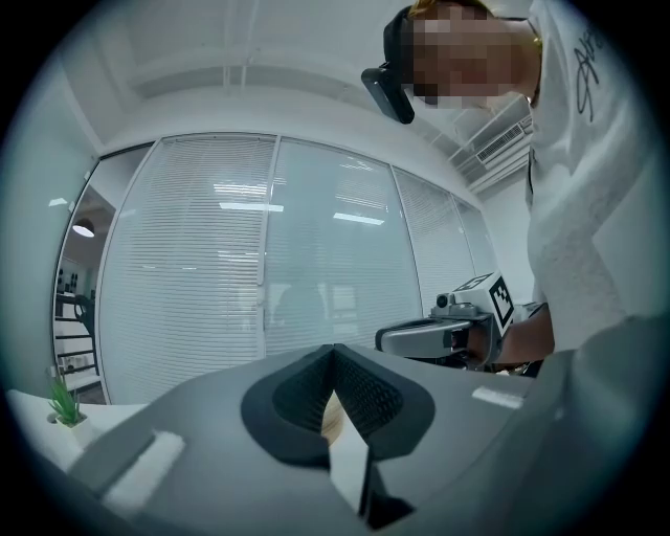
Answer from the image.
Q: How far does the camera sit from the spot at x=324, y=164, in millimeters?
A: 1093 mm
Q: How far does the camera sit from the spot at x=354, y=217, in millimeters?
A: 1058 mm
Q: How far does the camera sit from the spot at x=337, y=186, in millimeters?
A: 1077 mm
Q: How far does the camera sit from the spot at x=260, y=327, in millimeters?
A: 695 mm
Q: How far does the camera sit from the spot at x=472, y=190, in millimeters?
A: 2228 mm
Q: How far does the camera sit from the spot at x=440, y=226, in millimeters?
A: 1442 mm
